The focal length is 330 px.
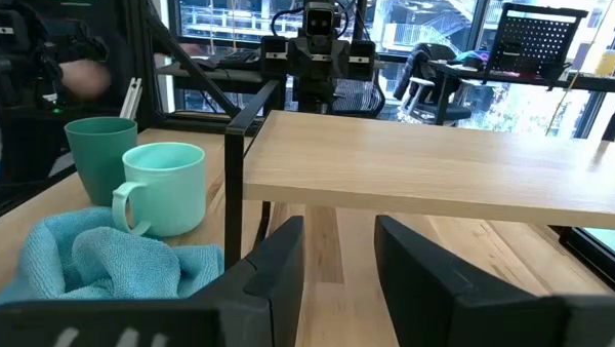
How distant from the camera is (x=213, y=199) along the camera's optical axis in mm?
479

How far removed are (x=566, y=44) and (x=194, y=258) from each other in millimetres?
2707

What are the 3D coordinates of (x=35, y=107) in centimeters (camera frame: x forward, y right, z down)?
(76.2, -62.1, -15.1)

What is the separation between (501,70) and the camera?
223.5 centimetres

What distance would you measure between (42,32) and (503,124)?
373.6cm

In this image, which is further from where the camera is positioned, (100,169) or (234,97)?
(234,97)

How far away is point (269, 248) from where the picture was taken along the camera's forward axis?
0.258 ft

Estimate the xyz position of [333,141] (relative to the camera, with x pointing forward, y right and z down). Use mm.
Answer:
(300, 24, -29)

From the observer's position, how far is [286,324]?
0.230 ft

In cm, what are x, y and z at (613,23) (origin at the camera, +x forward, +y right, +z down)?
(286.2, 270.0, -132.7)

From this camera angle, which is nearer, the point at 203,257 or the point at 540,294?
the point at 203,257

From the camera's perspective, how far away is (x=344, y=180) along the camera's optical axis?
22.1 cm

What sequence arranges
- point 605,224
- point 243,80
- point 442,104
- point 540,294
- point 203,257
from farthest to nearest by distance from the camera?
point 442,104
point 243,80
point 540,294
point 203,257
point 605,224

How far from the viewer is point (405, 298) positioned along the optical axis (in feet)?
0.264

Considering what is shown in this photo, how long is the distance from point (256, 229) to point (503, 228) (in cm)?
34.8

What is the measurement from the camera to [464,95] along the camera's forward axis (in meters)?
3.339

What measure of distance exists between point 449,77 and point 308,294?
2.866m

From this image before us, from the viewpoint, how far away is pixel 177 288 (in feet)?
0.916

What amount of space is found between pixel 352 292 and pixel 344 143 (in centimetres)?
15.0

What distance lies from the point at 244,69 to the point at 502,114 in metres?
3.047

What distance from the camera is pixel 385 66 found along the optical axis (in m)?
3.398

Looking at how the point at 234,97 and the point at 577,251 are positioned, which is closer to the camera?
the point at 577,251

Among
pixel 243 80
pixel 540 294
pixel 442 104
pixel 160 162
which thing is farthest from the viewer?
pixel 442 104
